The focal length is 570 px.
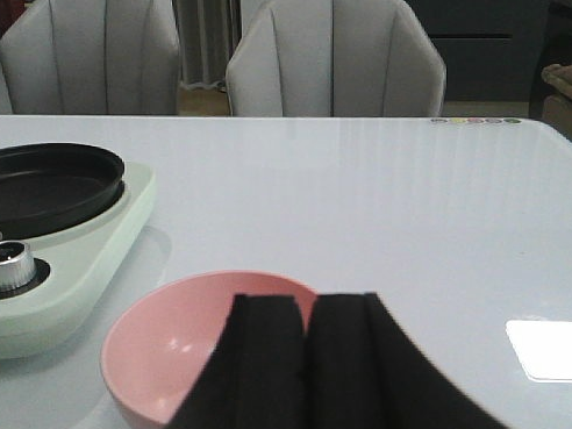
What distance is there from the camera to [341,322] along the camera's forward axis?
0.340ft

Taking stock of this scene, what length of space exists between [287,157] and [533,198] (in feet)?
0.981

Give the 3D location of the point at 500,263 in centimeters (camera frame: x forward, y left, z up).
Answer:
(50.6, -18.9, -4.3)

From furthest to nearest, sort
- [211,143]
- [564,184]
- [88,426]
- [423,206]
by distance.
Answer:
[211,143] > [564,184] > [423,206] > [88,426]

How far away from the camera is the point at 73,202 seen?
0.495m

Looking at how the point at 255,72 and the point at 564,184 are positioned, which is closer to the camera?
the point at 564,184

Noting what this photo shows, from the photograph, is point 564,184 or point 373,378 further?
point 564,184

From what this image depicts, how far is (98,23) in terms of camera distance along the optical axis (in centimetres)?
155.1

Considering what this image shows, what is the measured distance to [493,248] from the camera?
0.529 meters

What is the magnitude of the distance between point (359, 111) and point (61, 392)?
1031 mm

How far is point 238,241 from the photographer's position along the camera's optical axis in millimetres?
546

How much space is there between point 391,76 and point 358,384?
1226 mm

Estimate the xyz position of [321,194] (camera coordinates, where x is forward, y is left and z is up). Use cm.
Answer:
(63.9, -4.0, 2.2)

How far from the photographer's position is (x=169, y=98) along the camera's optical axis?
147.8 cm

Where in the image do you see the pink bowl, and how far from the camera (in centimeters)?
[171,348], 36.4 centimeters

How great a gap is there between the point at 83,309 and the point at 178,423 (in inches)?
13.06

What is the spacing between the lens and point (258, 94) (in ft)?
4.085

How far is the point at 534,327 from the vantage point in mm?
425
